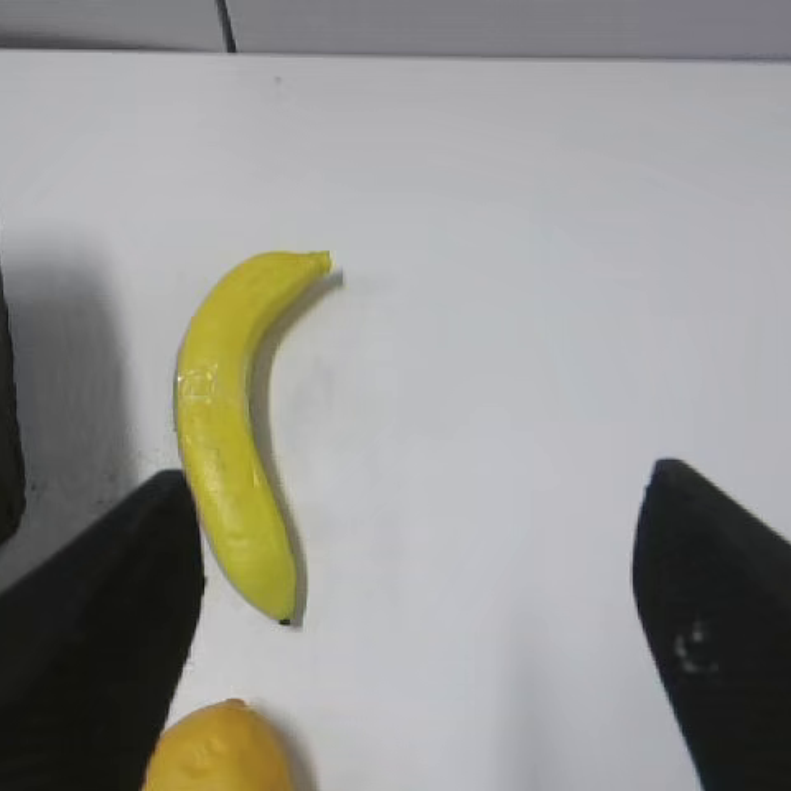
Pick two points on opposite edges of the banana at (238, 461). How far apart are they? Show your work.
True span ≈ 14.6 cm
Opposite edges: (227, 576), (260, 255)
Span in pixels = √((260 - 227)² + (576 - 255)²) = 323 px
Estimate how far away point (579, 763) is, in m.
0.323
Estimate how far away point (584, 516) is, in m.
0.363
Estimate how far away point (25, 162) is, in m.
0.437
